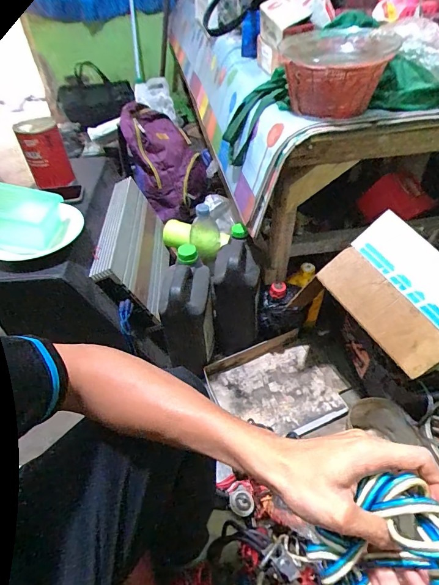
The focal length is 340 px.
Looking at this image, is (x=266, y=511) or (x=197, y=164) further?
(x=197, y=164)

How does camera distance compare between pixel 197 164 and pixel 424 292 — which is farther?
pixel 197 164

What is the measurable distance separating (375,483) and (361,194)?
906mm

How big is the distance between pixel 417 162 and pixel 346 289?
1.725 ft

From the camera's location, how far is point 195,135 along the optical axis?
243.4cm

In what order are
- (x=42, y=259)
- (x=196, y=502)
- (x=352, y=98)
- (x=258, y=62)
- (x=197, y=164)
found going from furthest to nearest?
(x=197, y=164) → (x=258, y=62) → (x=42, y=259) → (x=352, y=98) → (x=196, y=502)

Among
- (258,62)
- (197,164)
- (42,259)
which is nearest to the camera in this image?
(42,259)

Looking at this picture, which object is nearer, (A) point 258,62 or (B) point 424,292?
(B) point 424,292

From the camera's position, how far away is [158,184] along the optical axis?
1.216 m

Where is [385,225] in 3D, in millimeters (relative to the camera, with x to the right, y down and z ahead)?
(324, -132, 672)

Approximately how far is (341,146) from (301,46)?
0.735 feet

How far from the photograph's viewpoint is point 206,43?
1288 mm

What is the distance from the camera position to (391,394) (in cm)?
71.1

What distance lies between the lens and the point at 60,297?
2.437 ft

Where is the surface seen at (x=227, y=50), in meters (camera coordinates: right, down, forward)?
(0.026, -0.748, 1.064)

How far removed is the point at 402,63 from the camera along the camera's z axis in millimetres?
634

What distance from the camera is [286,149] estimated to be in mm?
641

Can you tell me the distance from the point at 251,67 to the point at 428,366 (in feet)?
2.766

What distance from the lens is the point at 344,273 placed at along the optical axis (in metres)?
0.694

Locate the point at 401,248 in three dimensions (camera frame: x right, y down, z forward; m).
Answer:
(0.348, -0.084, 0.657)

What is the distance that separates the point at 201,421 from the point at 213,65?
1188 millimetres

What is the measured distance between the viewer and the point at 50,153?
90.8cm

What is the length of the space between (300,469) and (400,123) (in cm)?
64.2
